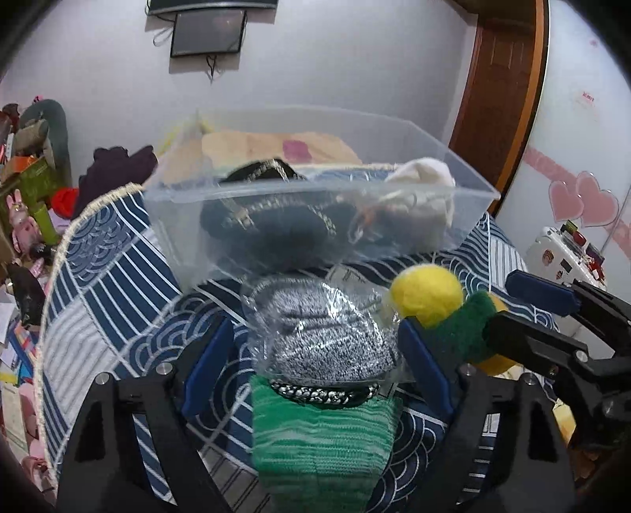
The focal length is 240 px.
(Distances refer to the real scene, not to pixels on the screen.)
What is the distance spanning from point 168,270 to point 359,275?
0.140m

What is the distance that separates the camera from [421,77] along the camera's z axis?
1.435m

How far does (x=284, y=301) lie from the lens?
0.401 feet

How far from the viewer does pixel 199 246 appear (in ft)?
0.407

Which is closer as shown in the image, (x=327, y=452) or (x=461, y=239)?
(x=327, y=452)

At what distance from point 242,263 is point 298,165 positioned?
0.541 ft

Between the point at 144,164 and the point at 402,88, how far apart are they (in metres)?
1.820

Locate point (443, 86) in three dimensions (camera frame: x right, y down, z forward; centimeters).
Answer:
(112.6, -149.9, 154.2)

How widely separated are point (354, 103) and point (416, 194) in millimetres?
1694

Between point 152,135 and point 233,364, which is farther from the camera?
point 152,135

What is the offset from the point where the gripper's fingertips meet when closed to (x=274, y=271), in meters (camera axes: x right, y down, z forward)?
(-0.028, -0.024, 0.034)

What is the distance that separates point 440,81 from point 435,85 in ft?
0.269

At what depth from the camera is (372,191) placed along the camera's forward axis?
0.417ft

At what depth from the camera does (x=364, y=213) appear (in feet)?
0.464

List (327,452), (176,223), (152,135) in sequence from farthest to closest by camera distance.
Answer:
(152,135) → (176,223) → (327,452)

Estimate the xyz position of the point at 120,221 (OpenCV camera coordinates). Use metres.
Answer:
(-0.184, -0.032, 0.173)

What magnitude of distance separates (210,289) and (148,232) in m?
0.088

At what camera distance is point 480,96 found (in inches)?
55.75

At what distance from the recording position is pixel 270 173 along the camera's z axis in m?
0.175

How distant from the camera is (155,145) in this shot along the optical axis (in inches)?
44.65

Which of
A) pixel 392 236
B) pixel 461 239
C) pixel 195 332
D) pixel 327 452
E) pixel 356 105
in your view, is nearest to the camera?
pixel 327 452

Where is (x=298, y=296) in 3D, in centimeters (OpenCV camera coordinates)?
(-0.9, 2.1, 12.5)

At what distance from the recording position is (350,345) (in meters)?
0.112

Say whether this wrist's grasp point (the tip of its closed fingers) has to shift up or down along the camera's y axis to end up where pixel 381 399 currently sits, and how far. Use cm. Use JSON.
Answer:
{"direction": "down", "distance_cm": 4.3}

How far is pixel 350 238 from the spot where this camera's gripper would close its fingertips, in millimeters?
58

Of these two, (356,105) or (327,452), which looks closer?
(327,452)

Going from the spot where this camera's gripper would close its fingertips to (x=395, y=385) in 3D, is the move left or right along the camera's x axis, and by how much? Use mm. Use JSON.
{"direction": "right", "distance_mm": 48}
